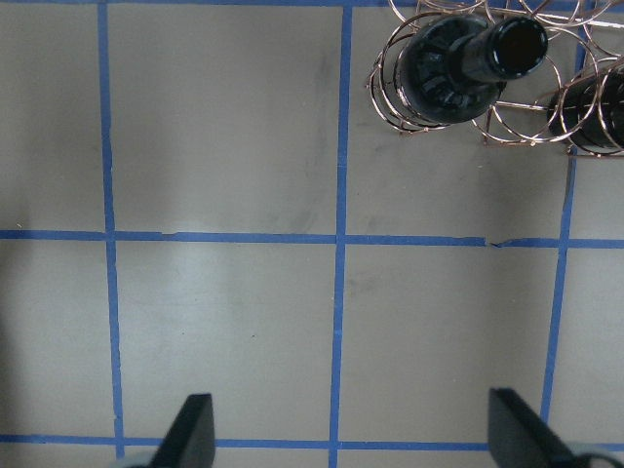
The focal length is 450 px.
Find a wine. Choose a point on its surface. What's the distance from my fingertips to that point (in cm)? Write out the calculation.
Where the fingertips would meet: pixel (348, 400), depth ≈ 16.0 cm
Wine: pixel (455, 65), depth ≈ 26.2 cm
Forward = object depth - fingertip depth = 26.2 - 16.0 = 10.2 cm
Right of the fingertips ≈ 6.9 cm
Down from the fingertips ≈ -15.6 cm
Straight-line distance = √(forward² + right² + down²) = √(10.2² + 6.9² + (-15.6)²) = 19.9 cm
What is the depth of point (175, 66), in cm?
45.1
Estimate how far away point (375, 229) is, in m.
0.477
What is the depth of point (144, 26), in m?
0.446
